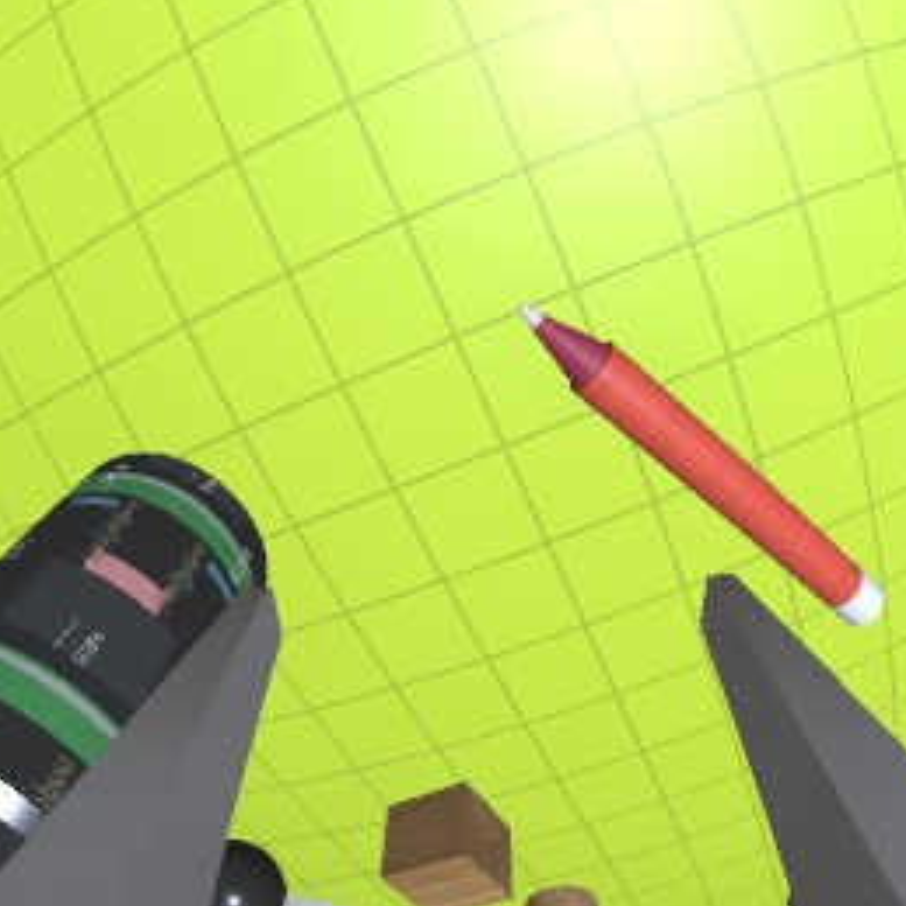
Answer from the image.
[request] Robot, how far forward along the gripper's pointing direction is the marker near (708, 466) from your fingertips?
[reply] 7.1 cm
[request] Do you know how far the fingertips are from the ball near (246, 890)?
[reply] 21.2 cm
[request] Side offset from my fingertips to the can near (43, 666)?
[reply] 8.0 cm left
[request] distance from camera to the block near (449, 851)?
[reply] 20.5 cm
